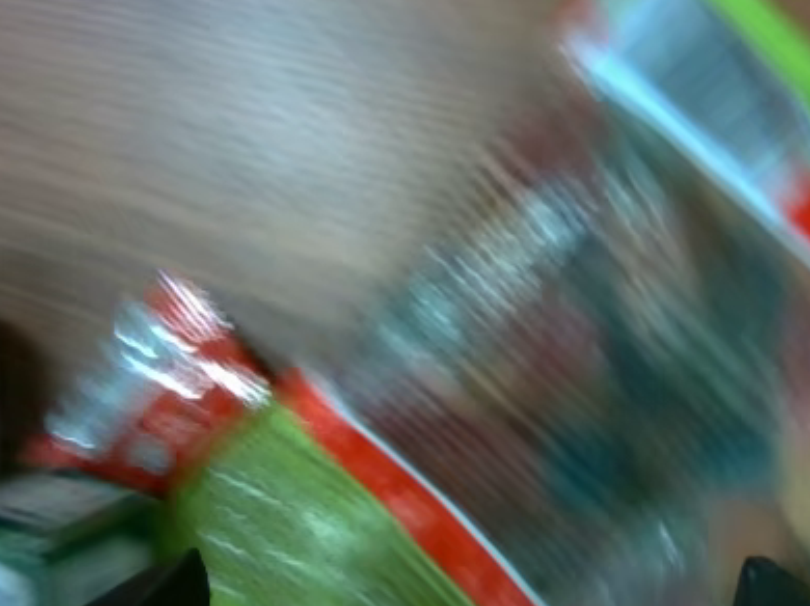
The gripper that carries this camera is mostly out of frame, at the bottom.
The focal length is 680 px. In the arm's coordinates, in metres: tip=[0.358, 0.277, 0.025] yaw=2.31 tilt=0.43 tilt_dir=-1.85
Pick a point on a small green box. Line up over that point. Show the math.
Small green box: pixel (34, 548)
Going straight down, the gripper lands at: (499, 534)
Offset right in the image ≈ -0.076 m
Offset up in the image ≈ -0.001 m
Image right, in the arm's axes = (cos(yaw), sin(yaw)) = (cos(2.31), sin(2.31)) = (-0.674, 0.739)
Image up, in the arm's axes = (-sin(yaw), cos(yaw)) = (-0.739, -0.674)
Move = offset right · image right + offset up · image up = -0.076 · (-0.674, 0.739) + (-0.001) · (-0.739, -0.674) = (0.052, -0.055) m
Target = tip + move = (0.358, 0.277) + (0.052, -0.055) = (0.410, 0.222) m
Length of the move = √(0.052² + (-0.055)²) = 0.076 m
Lined up already (within 0.02 m)? 0.076 ≥ 0.02, so no
